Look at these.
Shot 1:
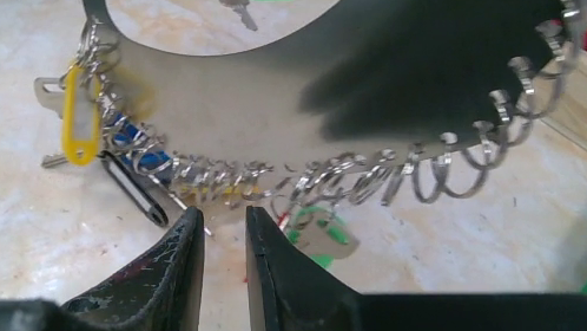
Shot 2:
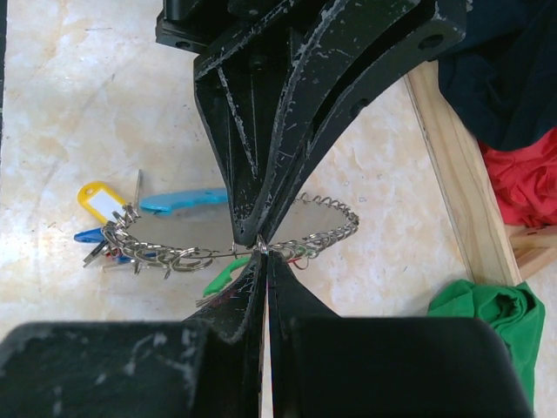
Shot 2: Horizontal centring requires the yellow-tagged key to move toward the right.
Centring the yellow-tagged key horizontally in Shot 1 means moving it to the right.
